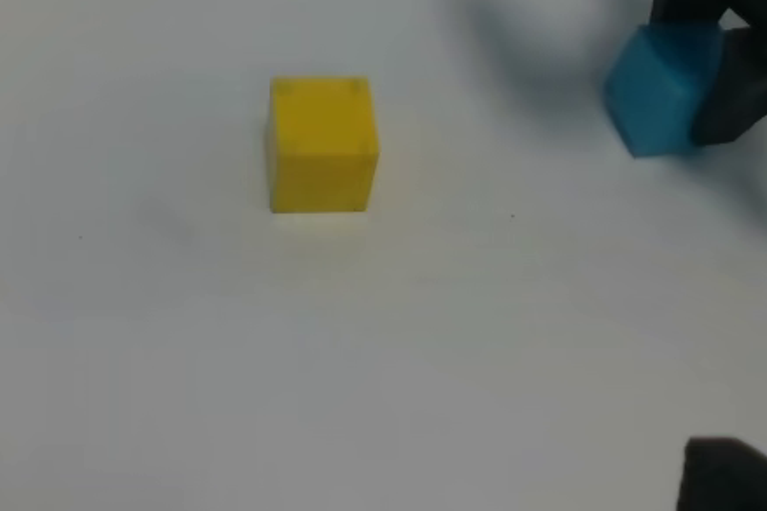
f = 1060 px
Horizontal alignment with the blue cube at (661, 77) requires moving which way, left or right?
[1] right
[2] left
1
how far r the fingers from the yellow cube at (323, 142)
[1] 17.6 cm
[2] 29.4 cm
2
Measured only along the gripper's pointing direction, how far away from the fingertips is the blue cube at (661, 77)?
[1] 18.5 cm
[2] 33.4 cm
2
